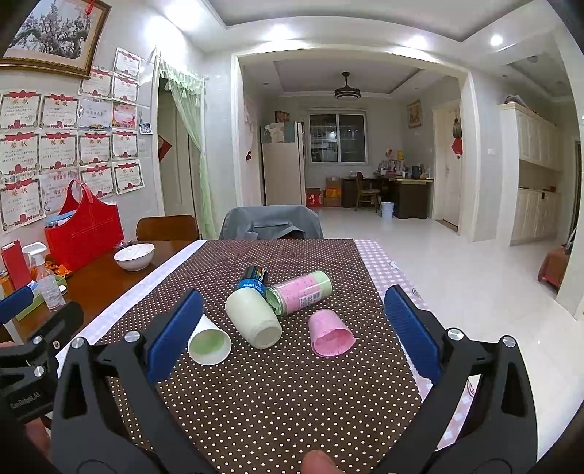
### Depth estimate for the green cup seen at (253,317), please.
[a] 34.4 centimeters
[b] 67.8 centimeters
[a]

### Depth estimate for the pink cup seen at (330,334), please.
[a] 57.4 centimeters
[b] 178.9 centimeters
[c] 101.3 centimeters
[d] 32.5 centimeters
[d]

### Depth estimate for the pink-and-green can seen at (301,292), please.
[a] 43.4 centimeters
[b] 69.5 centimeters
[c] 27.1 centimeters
[a]

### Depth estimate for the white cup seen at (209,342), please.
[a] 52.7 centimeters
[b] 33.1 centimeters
[b]

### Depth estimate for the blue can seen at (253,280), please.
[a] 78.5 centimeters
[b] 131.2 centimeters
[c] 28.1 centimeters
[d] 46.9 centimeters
[d]

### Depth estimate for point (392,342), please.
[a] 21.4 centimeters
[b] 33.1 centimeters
[b]

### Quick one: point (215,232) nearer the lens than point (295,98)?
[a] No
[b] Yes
[b]

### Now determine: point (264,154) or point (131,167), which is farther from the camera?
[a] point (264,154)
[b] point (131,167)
[a]

